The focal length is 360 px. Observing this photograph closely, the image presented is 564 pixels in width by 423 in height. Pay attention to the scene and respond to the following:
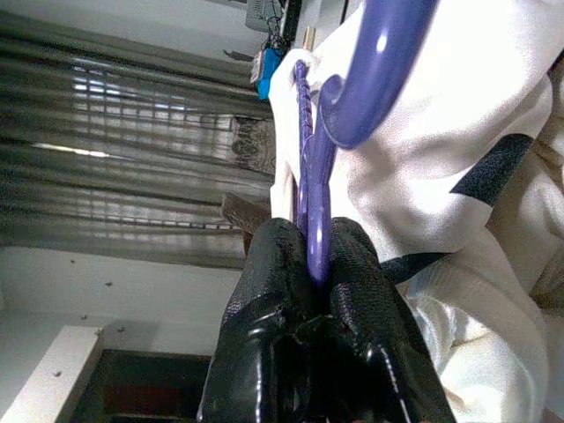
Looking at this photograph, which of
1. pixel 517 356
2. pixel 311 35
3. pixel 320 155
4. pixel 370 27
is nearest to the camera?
pixel 370 27

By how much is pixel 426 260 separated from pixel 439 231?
1.1cm

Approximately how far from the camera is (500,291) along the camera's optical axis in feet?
0.369

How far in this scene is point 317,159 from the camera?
7.5 centimetres

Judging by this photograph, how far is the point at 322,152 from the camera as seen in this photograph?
73 millimetres

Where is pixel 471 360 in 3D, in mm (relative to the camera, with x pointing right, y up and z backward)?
(61, -49, -113)

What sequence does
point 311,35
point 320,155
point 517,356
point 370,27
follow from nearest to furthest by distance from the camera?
1. point 370,27
2. point 320,155
3. point 517,356
4. point 311,35

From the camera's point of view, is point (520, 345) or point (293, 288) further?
point (520, 345)

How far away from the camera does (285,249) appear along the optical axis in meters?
0.073

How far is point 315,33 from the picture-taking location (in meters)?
0.799

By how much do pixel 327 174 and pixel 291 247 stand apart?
1.7 cm

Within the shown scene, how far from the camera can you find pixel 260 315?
6.0cm

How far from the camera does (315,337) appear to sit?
2.39 inches

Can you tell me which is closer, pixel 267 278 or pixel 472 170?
pixel 267 278

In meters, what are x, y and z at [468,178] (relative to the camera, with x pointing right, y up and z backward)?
(0.060, 0.009, -0.112)

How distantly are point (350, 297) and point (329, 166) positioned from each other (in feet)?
0.090

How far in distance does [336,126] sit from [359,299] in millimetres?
31

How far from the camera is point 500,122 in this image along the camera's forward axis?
10.9 centimetres

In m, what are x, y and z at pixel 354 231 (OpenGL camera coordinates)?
(0.018, -0.006, -0.083)

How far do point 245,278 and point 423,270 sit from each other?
0.237ft

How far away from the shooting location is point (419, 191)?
116mm

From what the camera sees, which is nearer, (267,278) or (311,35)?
(267,278)

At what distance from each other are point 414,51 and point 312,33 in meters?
0.849
